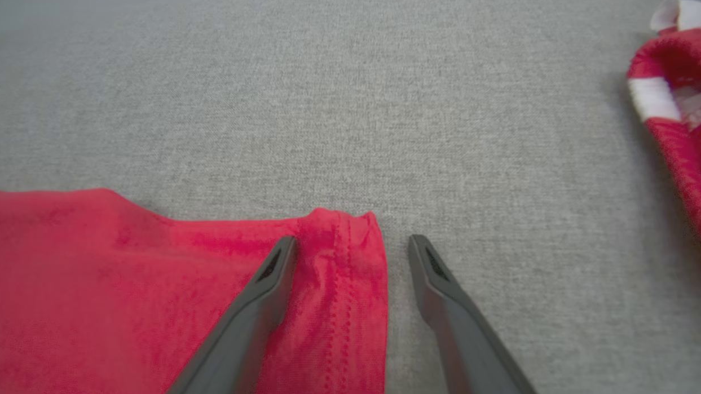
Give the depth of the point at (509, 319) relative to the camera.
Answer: roughly 8.3 cm
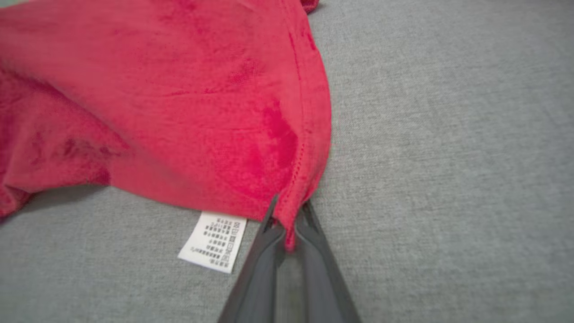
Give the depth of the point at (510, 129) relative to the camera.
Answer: roughly 9.2 cm
